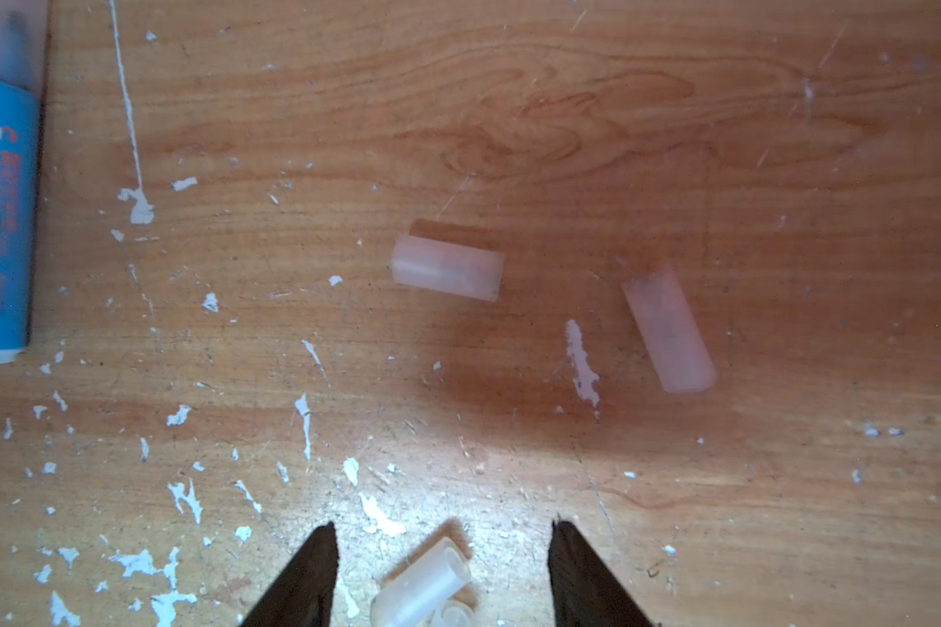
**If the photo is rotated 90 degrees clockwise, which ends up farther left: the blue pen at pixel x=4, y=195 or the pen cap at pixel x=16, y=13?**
the blue pen

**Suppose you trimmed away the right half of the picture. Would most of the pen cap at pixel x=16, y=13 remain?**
yes

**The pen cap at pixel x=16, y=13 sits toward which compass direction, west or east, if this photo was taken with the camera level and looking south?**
east

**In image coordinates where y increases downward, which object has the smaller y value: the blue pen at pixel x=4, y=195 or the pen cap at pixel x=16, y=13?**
the pen cap

